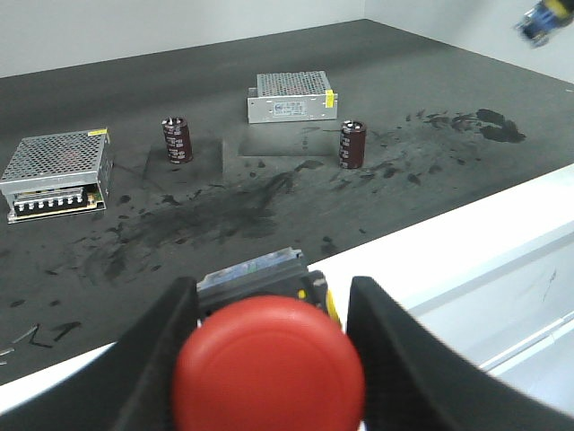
Q: In terms of depth, which comes first from the camera: the point at [406, 153] or the point at [65, 67]?
A: The point at [406, 153]
Q: How far off is the point at [82, 409] from whoever took this picture?
A: 6.3 cm
Q: Which one is deeper in the image, the point at [328, 130] or the point at [282, 290]?
A: The point at [328, 130]
Q: nearer the camera? the point at [389, 274] or the point at [201, 405]
A: The point at [201, 405]
Q: What's the 3D distance the point at [406, 153] to the point at [65, 67]?
A: 69.6 cm
